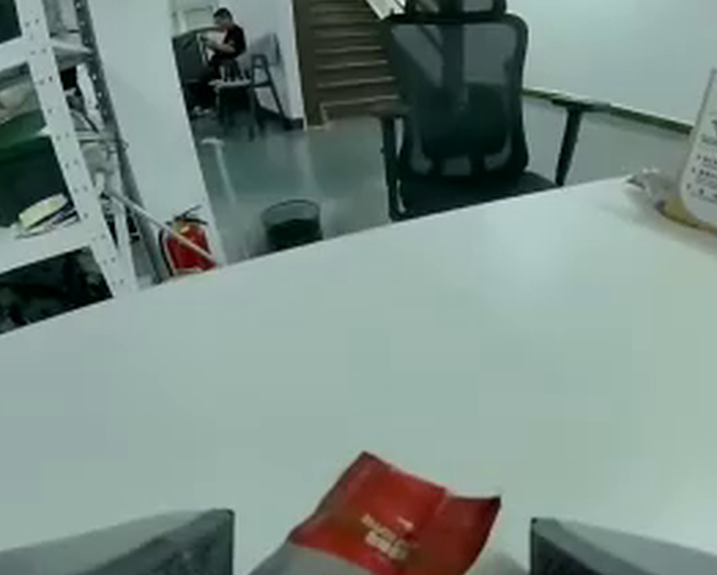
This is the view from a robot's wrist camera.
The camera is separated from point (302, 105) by 3.2 m.
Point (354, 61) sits 3.7 m from the camera.
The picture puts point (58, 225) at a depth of 0.9 m.
